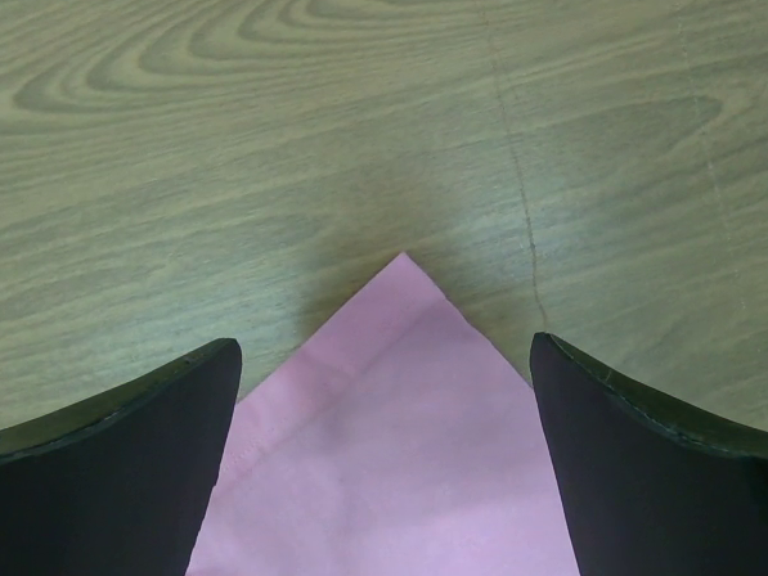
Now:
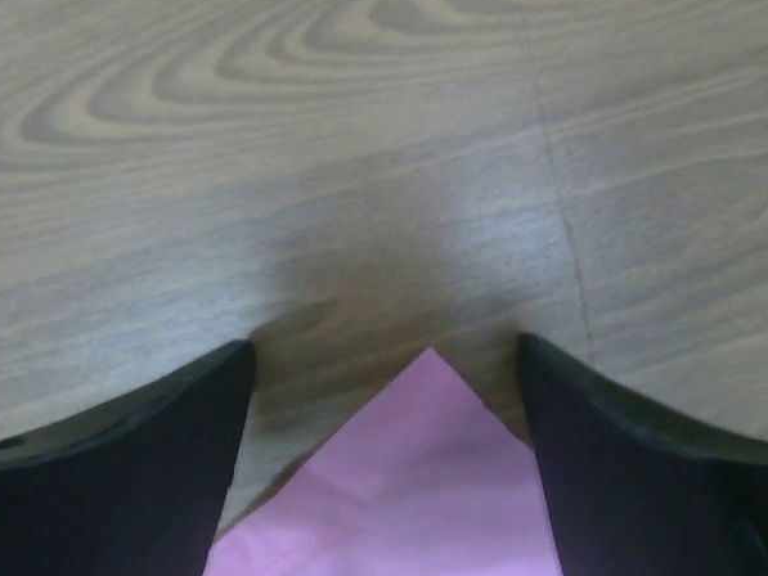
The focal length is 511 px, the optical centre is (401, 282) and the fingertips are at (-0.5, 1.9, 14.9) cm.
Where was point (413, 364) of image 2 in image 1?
[388, 266]
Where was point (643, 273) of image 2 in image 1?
[576, 195]
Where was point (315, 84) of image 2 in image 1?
[316, 43]
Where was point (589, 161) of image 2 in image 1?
[533, 104]
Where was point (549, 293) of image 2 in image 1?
[500, 210]
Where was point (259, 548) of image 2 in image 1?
[266, 412]
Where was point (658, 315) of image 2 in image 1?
[588, 229]
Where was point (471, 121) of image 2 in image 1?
[438, 73]
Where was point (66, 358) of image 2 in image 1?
[117, 260]
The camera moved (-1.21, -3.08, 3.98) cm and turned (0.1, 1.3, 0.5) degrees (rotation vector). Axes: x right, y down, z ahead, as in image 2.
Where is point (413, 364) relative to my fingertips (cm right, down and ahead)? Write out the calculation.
Same point in image 1: (388, 266)
Lens distortion: small
With the camera's turn undone = (388, 266) rotated by (-0.1, -1.3, -0.5) degrees = (376, 267)
Shift in y = 267 - 364 = -97 px
Pixels from centre = 267 - 282 = -15 px
Depth = (focal length * move down - pixels from centre * move ahead) / shift = (511 * (-3.08) - (-15) * 3.98) / (-97) = (-1573.88 - (-59.7)) / (-97) = -1514.18 / (-97) = 15.6 cm
Right of the camera = (x - centre x) * depth / focal length = (413 - 401) * 15.6 / 511 = 0.4 cm
Down from the camera = (y - centre y) * depth / focal length = (364 - 282) * 15.6 / 511 = 2.5 cm
Offset = (right, down, depth) - fingertips = (0.4, 2.5, 15.6) - (-0.5, 1.9, 14.9) = (0.9, 0.6, 0.7) cm
Between the fingers? yes
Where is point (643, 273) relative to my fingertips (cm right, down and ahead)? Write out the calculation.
Same point in image 1: (576, 195)
Lens distortion: small
With the camera's turn undone = (576, 195) rotated by (-0.1, -1.3, -0.5) degrees = (562, 195)
Shift in x = 562 - 643 = -81 px
Pixels from centre = 562 - 401 = 161 px
Depth = (focal length * move right - pixels from centre * move ahead) / shift = (511 * (-1.21) - 161 * 3.98) / (-81) = (-618.31 - 640.78) / (-81) = -1259.09 / (-81) = 15.5 cm
Right of the camera = (x - centre x) * depth / focal length = (643 - 401) * 15.5 / 511 = 7.3 cm
Down from the camera = (y - centre y) * depth / focal length = (273 - 282) * 15.5 / 511 = -0.3 cm
Offset = (right, down, depth) - fingertips = (7.3, -0.3, 15.5) - (-0.5, 1.9, 14.9) = (7.8, -2.2, 0.6) cm
Between the fingers? no
